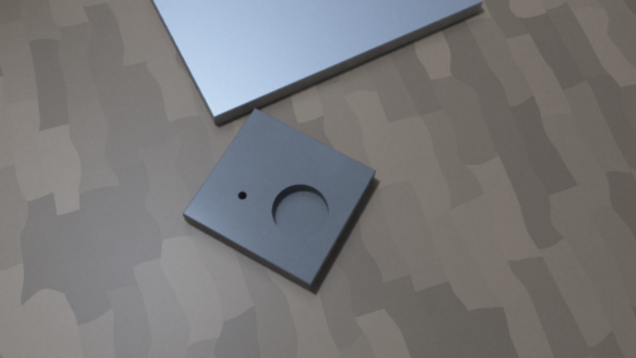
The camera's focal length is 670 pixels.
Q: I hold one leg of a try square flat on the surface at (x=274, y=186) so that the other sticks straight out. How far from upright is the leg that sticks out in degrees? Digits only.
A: 0
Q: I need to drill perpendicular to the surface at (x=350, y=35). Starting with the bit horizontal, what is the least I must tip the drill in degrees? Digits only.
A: 90
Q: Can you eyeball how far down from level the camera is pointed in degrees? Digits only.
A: 67
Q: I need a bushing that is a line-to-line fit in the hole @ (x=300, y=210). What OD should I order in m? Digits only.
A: 0.03
